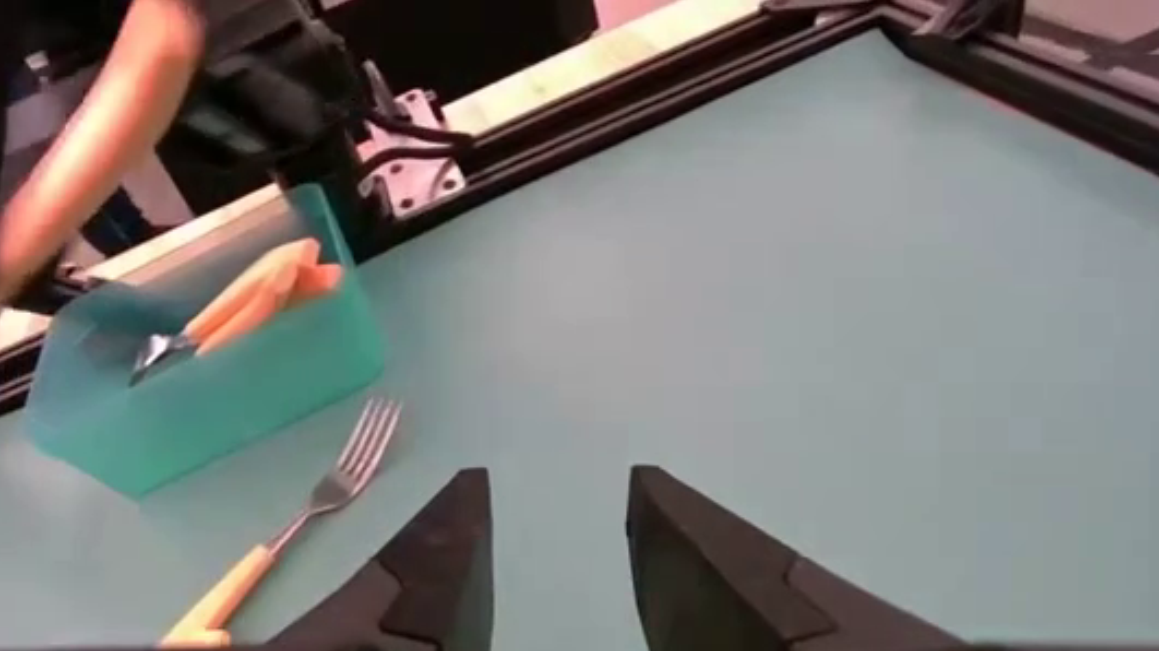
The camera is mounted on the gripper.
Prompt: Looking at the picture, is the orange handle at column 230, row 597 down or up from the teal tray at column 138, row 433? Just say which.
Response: down

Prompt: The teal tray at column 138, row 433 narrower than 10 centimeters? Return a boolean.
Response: false

